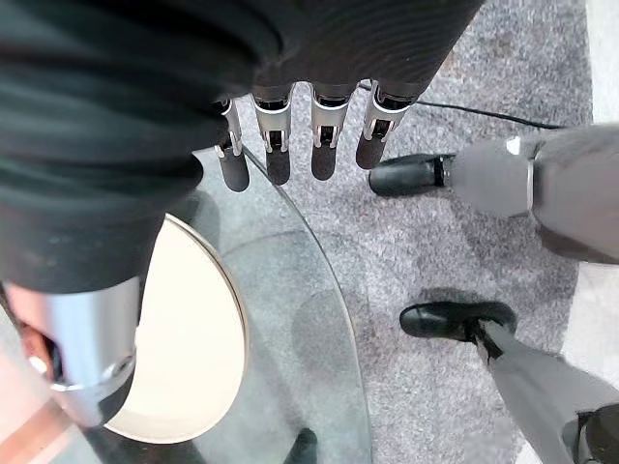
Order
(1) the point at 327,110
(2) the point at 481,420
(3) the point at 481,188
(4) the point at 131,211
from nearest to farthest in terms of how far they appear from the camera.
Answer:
(4) the point at 131,211
(1) the point at 327,110
(3) the point at 481,188
(2) the point at 481,420

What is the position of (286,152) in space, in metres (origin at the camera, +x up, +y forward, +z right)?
(0.049, 0.158, -0.004)

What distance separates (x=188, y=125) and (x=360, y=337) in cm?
66.8

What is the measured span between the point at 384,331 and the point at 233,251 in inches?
14.42

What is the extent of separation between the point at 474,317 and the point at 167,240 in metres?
0.57

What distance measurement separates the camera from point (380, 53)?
67mm

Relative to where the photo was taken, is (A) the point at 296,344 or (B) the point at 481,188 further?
(A) the point at 296,344

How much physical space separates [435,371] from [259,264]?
43.5 cm

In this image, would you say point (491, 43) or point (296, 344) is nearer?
point (491, 43)

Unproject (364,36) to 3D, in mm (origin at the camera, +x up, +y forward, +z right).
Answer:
(42, 61, 14)

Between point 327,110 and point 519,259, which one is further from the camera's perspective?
point 519,259

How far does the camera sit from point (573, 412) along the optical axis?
0.972 feet

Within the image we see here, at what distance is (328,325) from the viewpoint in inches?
26.32

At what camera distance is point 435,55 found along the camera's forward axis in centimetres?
7.2

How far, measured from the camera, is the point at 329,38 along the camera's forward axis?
0.06 m

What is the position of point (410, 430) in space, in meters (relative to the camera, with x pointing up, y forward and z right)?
(-0.410, 0.687, 0.258)

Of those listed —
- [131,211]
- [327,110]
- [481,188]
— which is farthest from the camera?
[481,188]

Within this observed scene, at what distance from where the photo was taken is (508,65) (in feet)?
1.69

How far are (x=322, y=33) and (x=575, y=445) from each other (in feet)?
1.30

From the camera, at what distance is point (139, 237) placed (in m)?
0.05

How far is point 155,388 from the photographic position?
0.867ft

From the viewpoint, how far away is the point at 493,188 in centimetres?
31.8

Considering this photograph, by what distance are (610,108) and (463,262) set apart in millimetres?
336
